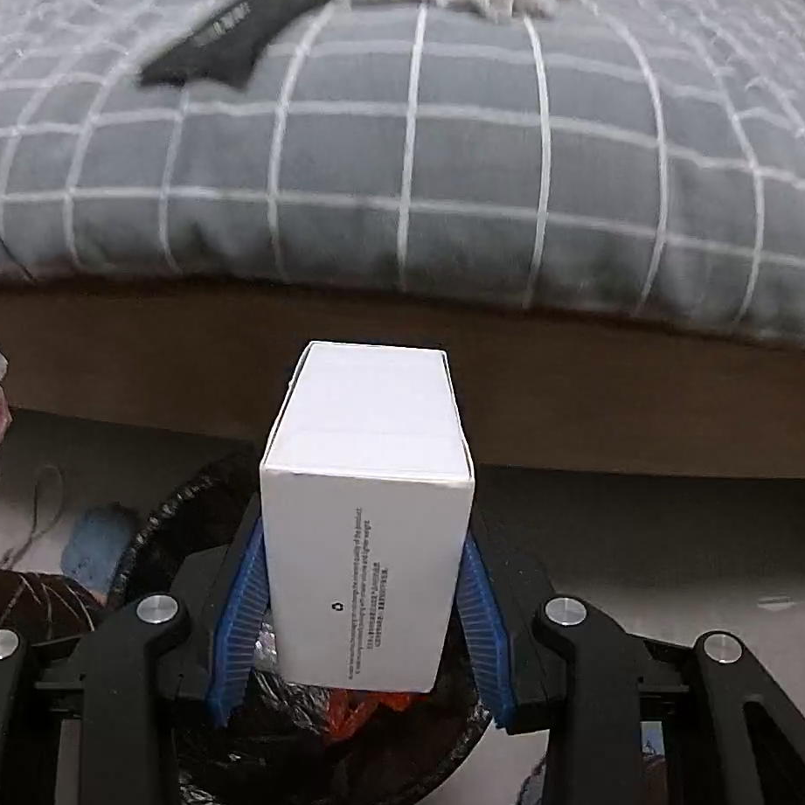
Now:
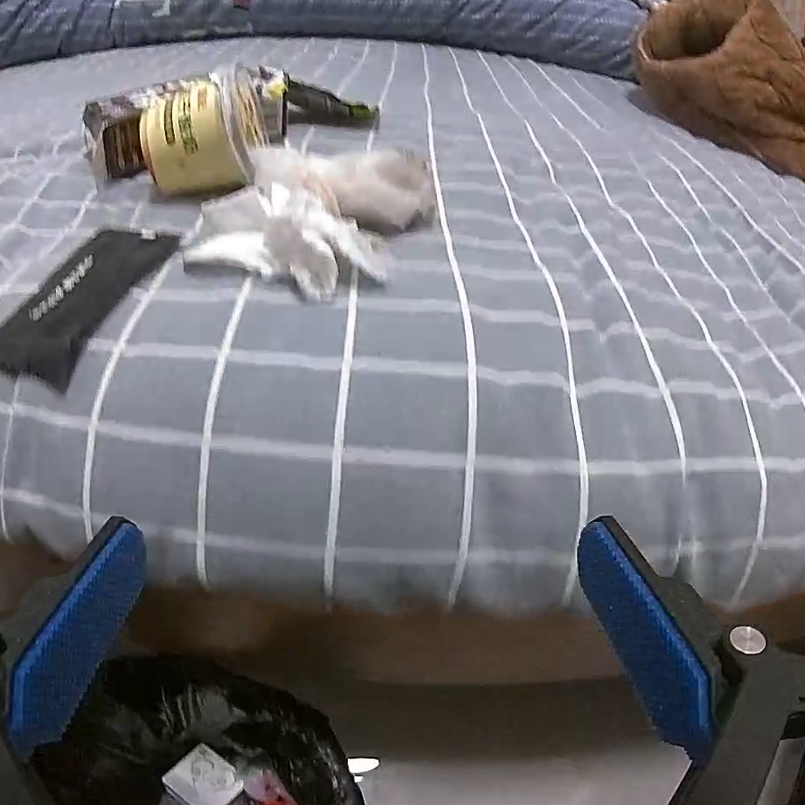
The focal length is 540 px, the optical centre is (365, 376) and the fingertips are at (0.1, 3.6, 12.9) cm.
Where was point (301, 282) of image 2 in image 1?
[480, 3]
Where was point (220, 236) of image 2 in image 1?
out of view
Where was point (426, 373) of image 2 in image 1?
[610, 74]
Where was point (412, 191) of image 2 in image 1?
out of view
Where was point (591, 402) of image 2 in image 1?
[749, 123]
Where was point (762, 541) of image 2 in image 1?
out of view
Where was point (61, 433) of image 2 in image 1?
[243, 121]
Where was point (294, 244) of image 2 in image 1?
out of view
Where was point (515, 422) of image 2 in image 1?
[693, 122]
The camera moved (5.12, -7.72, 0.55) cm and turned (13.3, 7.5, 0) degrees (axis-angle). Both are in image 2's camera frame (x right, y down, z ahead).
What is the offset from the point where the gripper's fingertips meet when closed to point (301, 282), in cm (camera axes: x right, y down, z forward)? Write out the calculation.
Same point in image 1: (480, 3)
Lens distortion: too large to triangulate
Depth by eye ≈ 23.2 cm
Right of the camera = (x − centre x) × depth ÷ focal length = (301 − 365) × 23.2 ÷ 540 = -2.7 cm
Down from the camera = (y − centre y) × depth ÷ focal length = (282 − 376) × 23.2 ÷ 540 = -4.0 cm
Offset = (right, down, depth) − fingertips = (-2.7, -4.0, 23.2) − (0.1, 3.6, 12.9) = (-2.8, -7.6, 10.3) cm
If I closed now, would that point be between the fingertips? no
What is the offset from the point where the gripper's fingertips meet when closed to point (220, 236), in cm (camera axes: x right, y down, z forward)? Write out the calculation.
Same point in image 1: out of view, so can't triangulate
Depth by eye ≈ 26.8 cm
Right of the camera ≈ -7.6 cm
Down from the camera ≈ -7.3 cm
Offset = (right, down, depth) − fingertips = (-7.6, -7.3, 26.8) − (0.1, 3.6, 12.9) = (-7.7, -10.9, 13.9) cm
If I closed now, would that point be between the fingertips? no
